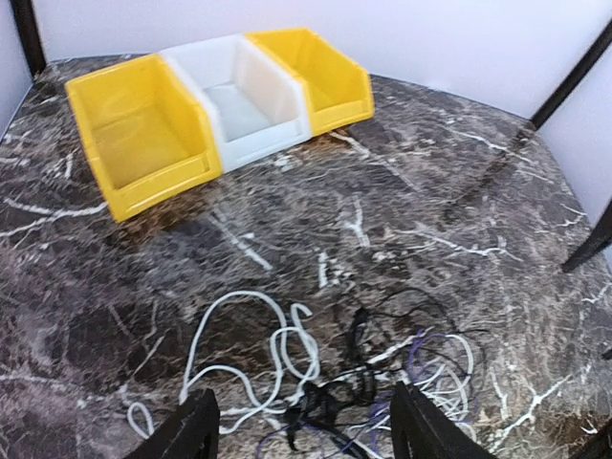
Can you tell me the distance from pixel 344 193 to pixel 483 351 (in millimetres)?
255

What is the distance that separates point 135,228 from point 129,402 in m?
0.170

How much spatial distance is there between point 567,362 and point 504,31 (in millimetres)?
635

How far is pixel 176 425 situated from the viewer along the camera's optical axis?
2.63 inches

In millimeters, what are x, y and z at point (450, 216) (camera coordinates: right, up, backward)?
(210, 19, -419)

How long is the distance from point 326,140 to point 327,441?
36.0cm

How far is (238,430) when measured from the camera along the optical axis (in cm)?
23.7

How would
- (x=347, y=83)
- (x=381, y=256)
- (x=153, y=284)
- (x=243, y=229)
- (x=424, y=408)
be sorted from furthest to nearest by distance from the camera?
(x=347, y=83)
(x=381, y=256)
(x=243, y=229)
(x=153, y=284)
(x=424, y=408)

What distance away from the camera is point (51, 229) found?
0.280 metres

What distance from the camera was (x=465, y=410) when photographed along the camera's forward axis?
0.284 m

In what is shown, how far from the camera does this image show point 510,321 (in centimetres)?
35.5

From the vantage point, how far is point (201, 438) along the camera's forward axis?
0.065m

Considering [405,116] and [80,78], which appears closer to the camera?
[80,78]

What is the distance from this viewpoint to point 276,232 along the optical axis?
34.2 cm

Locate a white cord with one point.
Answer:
[250,355]

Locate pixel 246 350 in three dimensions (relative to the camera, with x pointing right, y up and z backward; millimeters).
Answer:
(-46, -106, -275)

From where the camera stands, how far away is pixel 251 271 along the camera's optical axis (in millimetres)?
314

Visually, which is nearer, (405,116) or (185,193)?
(185,193)
